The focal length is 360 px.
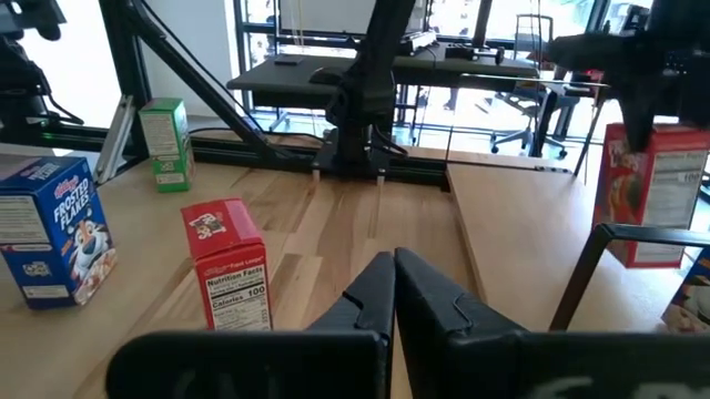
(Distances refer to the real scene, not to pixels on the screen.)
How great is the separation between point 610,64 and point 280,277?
341 mm

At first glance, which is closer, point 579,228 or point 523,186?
point 579,228

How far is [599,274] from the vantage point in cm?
33.8

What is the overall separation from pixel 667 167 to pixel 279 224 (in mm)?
397

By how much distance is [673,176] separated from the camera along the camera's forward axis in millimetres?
275

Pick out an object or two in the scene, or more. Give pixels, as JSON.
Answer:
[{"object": "office chair", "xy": [530, 111]}]

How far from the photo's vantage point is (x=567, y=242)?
0.389 m

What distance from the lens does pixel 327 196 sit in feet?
1.781

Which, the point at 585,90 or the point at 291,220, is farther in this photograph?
the point at 585,90

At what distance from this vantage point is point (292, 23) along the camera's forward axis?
331.2 cm

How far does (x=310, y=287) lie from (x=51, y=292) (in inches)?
8.81

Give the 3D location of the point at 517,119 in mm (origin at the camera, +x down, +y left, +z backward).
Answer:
(-767, -1486, -3423)

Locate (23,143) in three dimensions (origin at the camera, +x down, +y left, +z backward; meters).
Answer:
(-0.103, 0.624, -0.657)

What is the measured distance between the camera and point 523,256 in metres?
0.361

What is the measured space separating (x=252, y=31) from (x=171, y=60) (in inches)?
130.40

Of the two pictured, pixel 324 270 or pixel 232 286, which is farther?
pixel 324 270

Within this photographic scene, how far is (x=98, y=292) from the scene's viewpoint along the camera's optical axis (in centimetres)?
34.1

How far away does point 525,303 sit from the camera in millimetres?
300
